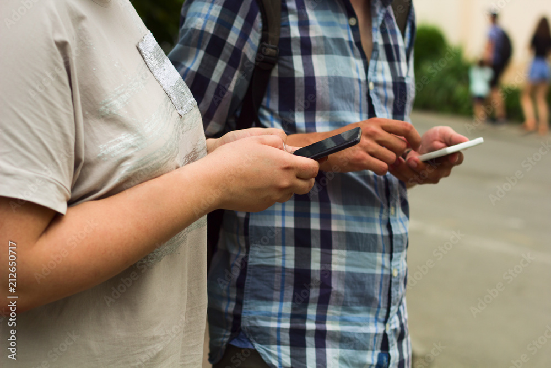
Who is nearer to the camera, the black smartphone at <330, 144> or the white smartphone at <451, 149>?
=> black smartphone
